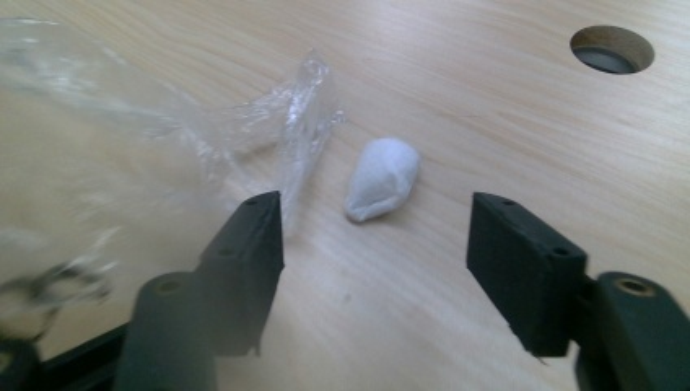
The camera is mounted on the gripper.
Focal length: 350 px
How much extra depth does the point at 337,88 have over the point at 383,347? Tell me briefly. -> 8.0 centimetres behind.
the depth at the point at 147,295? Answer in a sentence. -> The point at 147,295 sits about 6.5 centimetres away.
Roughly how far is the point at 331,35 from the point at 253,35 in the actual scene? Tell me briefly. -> ~6.3 centimetres
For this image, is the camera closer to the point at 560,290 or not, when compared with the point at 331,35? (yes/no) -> yes
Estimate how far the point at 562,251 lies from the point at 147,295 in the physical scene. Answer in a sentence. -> I get 8.2 centimetres.
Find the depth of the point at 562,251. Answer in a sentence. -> The depth is 7.2 centimetres.
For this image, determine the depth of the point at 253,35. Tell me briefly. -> 27.9 centimetres or so.
